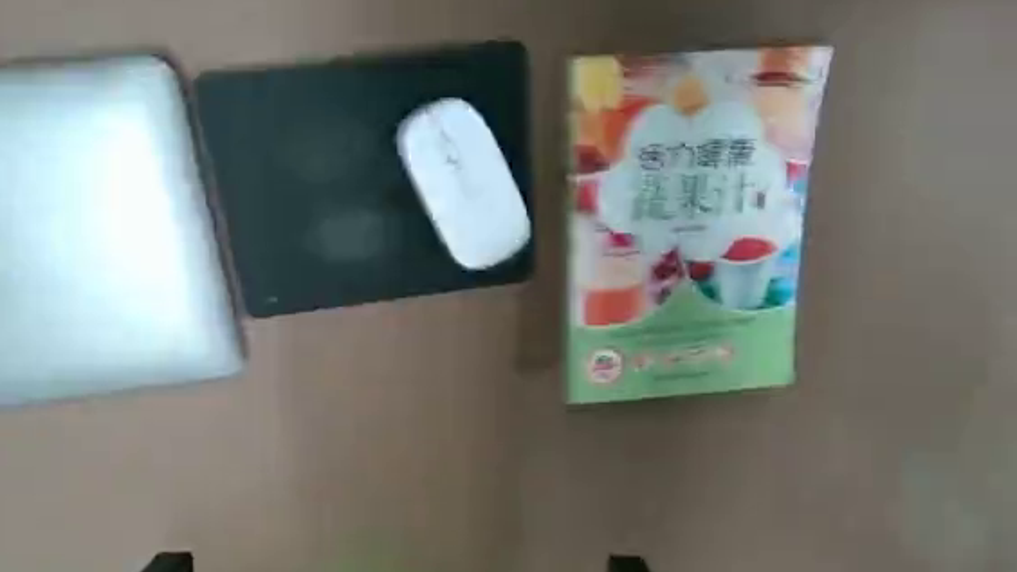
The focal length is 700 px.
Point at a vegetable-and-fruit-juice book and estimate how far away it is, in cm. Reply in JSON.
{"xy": [689, 161], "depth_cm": 47.9}
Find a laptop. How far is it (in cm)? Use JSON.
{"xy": [45, 266], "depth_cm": 44.3}
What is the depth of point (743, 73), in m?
0.464
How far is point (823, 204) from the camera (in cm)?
52.6
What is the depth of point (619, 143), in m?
0.467
